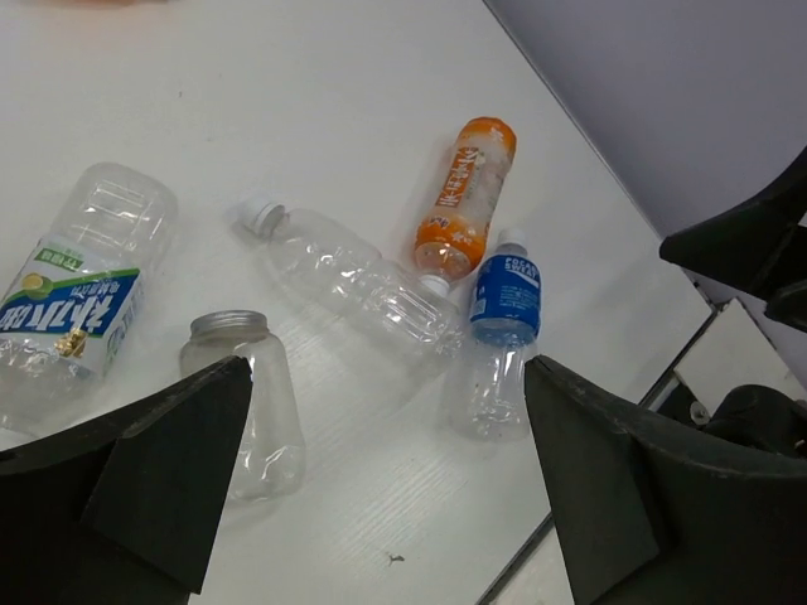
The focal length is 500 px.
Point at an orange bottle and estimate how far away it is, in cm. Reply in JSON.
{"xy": [465, 195], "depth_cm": 46.0}
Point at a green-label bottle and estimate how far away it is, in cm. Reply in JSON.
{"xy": [82, 282], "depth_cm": 29.4}
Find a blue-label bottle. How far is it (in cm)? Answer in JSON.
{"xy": [501, 329], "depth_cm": 44.4}
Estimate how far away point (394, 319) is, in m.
0.423
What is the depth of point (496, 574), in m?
0.415
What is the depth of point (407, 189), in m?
0.506
